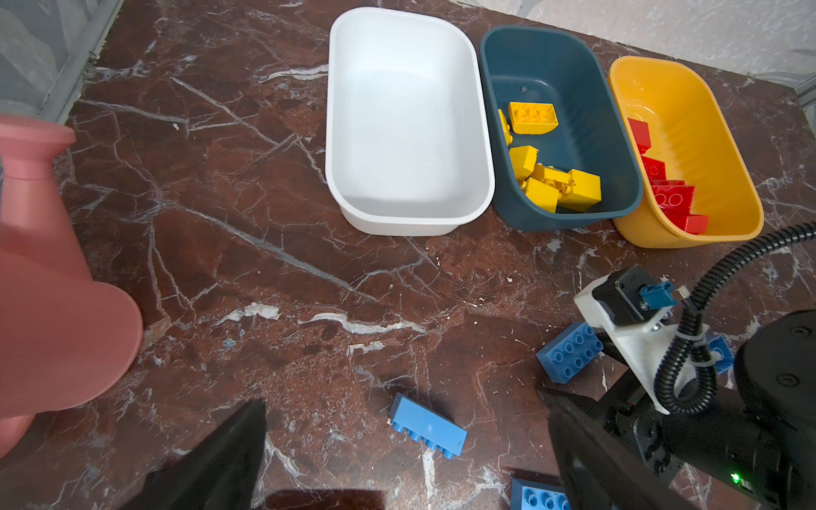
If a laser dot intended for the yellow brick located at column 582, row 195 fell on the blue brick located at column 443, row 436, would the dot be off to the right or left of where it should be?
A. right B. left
B.
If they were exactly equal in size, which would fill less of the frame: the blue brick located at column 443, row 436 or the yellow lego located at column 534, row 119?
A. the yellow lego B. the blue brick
A.
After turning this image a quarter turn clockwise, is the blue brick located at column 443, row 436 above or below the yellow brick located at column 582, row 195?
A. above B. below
A.
